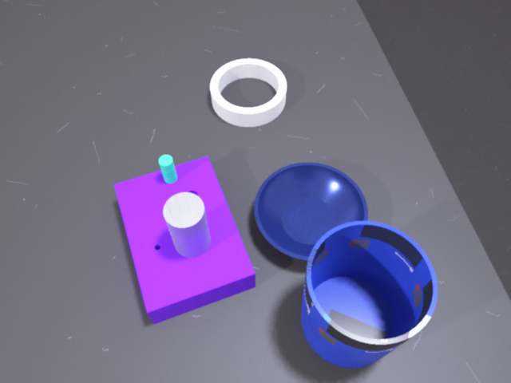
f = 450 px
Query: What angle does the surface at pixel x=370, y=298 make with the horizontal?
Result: 0 deg
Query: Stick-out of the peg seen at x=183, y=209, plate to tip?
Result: 6.1 cm
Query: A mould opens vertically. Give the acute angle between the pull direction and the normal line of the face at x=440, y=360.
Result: 0 deg
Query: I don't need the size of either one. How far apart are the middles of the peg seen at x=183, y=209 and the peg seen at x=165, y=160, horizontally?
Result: 7.8 cm
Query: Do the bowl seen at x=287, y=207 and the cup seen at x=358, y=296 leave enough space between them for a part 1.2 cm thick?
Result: Nope
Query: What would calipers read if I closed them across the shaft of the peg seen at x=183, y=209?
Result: 3.5 cm
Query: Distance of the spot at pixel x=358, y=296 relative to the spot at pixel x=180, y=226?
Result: 18.5 cm
